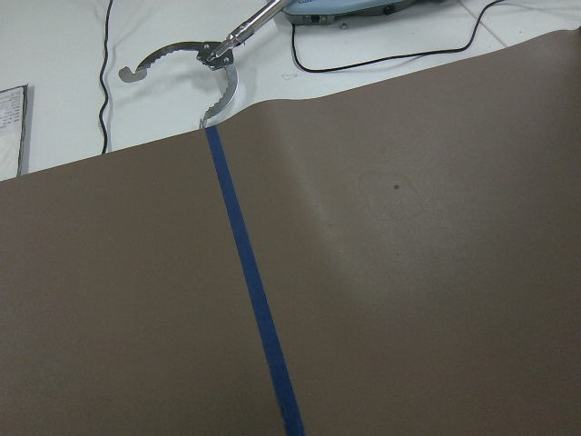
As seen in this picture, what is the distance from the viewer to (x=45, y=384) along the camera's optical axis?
25.2cm

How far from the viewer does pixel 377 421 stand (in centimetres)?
22.8

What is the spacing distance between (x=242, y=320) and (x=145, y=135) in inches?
13.27

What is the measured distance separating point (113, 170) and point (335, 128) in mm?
187

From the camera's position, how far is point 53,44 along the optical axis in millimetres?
646

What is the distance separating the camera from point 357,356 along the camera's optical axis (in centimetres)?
24.8

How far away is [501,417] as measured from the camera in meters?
0.224

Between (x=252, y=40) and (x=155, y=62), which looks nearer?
(x=155, y=62)

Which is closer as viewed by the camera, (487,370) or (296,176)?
(487,370)

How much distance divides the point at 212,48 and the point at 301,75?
0.396 ft

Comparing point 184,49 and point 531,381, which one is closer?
point 531,381

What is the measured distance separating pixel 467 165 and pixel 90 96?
49.0cm

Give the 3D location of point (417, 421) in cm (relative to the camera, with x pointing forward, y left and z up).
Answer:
(22.6, -6.8, -10.8)

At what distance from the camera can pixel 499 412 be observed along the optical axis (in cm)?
22.5

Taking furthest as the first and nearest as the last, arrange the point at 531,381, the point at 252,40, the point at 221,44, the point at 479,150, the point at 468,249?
the point at 252,40 → the point at 221,44 → the point at 479,150 → the point at 468,249 → the point at 531,381

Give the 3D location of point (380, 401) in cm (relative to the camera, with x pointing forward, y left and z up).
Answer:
(23.3, -5.0, -10.0)

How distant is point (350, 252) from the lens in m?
0.288

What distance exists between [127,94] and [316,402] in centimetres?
48.6

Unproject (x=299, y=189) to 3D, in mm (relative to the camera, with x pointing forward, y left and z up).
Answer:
(321, -6, 24)

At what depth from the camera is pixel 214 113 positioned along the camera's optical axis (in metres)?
0.513

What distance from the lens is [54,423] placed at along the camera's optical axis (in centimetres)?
23.9

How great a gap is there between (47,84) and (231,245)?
18.43 inches

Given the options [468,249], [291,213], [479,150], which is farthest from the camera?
[479,150]
